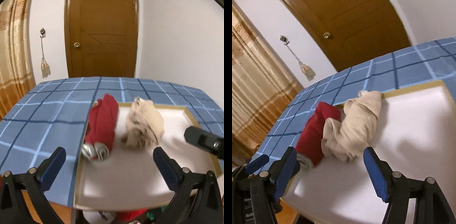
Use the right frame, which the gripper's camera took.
Let me check the distance from the drawer seen at (420, 149) to the beige garment seen at (356, 126). (Unit: centimeters) Answer in a sentence.

That's roughly 10.5 cm.

Is it the case that the surface at (298, 149) lies farther from the camera than the drawer seen at (420, 149)?

yep

Is the separation between the beige garment seen at (356, 126) and the camera under 9 cm?

nope

Say the depth of the red roll seen at (317, 135). (Unit: centimeters) Answer in a sentence.

The red roll seen at (317, 135) sits about 23.7 cm away.

